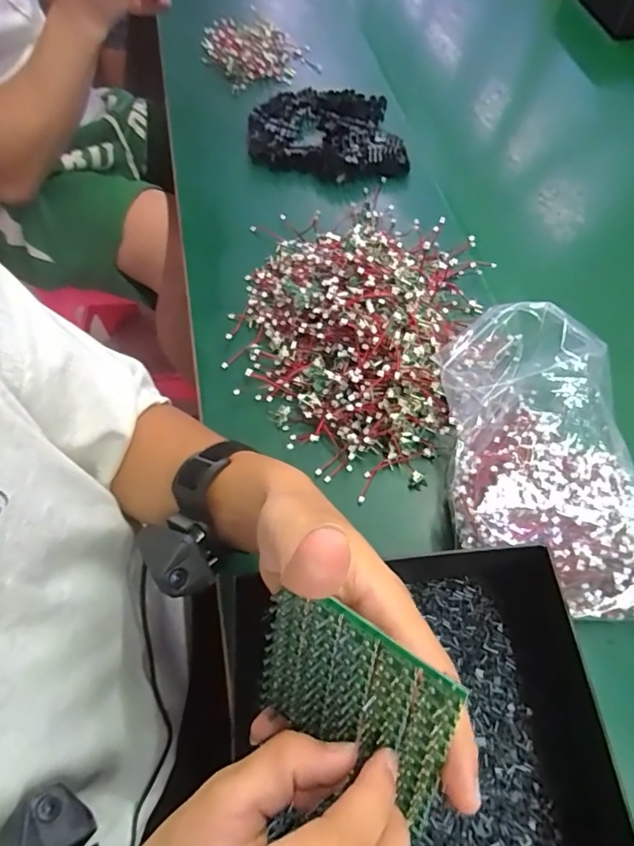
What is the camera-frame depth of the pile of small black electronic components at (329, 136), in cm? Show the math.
Edge pixels: (247, 148), (406, 148)
Actual size across the view ≈ 19.3 cm
Size in the image = 406 − 247 = 159 px
Focal length ≈ 510 px
Distance = focal length × actual size ÷ size in the image = 510 × 19.3 ÷ 159 = 61.9 cm
